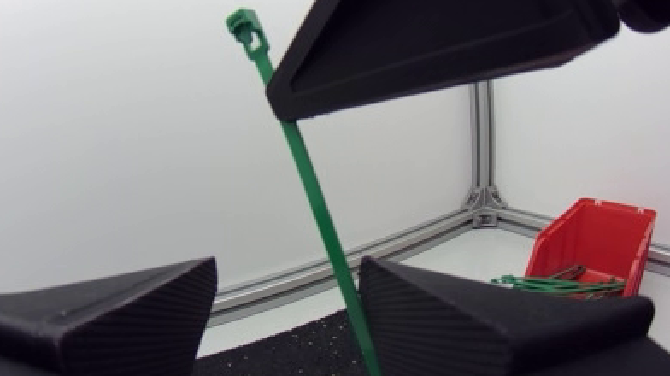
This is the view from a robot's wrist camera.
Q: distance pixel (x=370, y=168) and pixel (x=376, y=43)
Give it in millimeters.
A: About 604 mm.
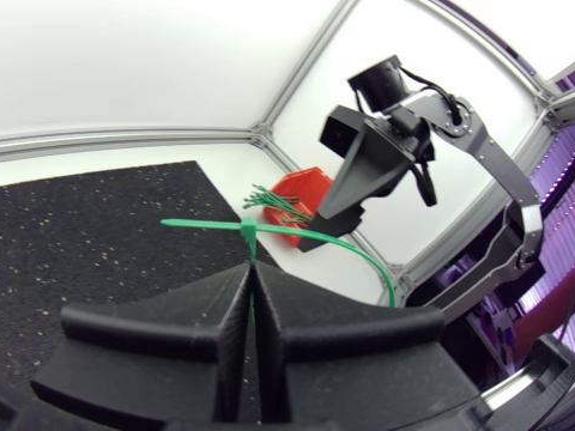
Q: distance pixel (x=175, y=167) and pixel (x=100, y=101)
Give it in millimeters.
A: About 240 mm.
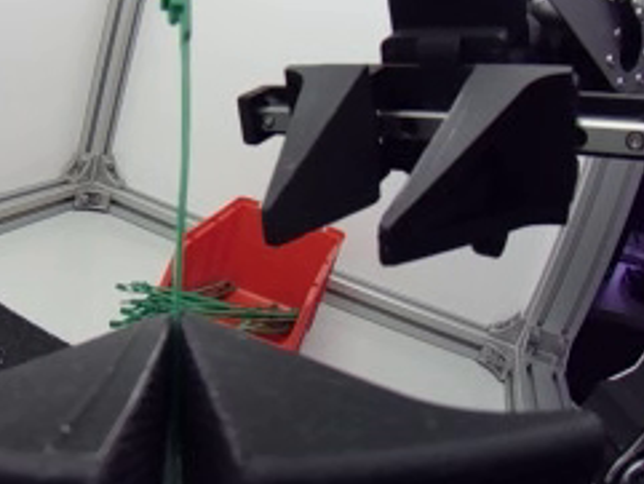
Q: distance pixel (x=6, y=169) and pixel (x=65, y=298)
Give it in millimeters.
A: About 240 mm.
